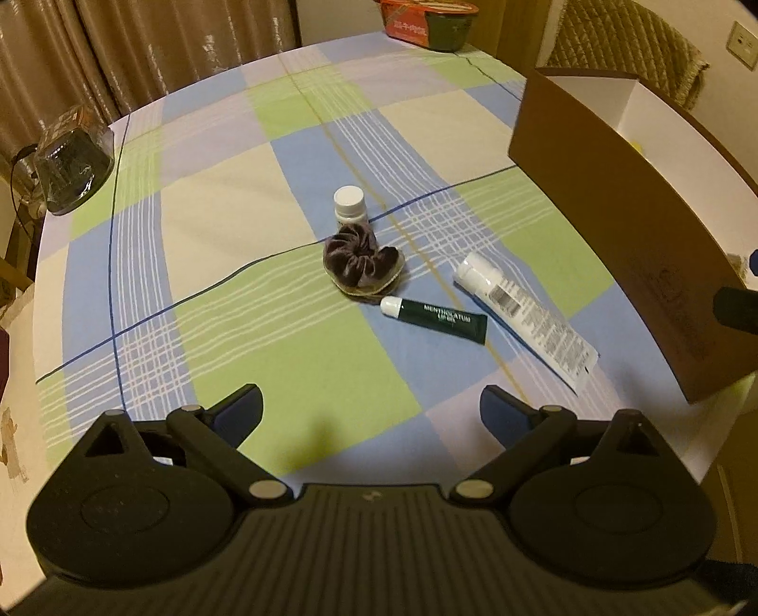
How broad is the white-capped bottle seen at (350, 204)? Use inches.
1.0 in
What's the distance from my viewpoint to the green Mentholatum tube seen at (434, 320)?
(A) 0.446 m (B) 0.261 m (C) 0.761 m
B
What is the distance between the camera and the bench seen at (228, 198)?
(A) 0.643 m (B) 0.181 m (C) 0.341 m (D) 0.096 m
C
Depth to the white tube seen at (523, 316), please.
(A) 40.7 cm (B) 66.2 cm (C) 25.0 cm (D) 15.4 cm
C
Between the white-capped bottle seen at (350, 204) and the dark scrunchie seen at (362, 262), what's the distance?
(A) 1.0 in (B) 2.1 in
B
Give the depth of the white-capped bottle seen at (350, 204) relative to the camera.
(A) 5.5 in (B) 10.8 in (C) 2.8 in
B
